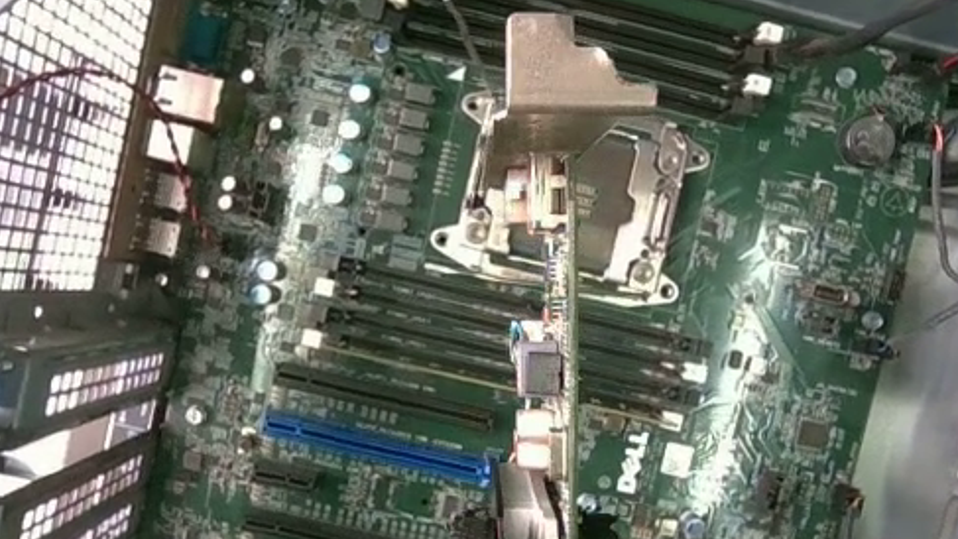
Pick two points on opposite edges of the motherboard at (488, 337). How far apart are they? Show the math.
Real size ≈ 29.7 cm
Edges: (152, 267), (866, 416)
Apparent size = √((866 − 152)² + (416 − 267)²) = 729 px
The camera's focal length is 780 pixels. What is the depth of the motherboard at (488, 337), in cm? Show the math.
Distance = focal length × real size / apparent size = 780 × 29.7 / 729 = 31.8 cm
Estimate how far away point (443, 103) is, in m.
0.309
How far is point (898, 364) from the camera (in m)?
0.327
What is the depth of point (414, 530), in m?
0.317
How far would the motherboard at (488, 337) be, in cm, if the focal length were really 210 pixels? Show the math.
Distance = focal length × real size / apparent size = 210 × 29.7 / 729 = 8.6 cm
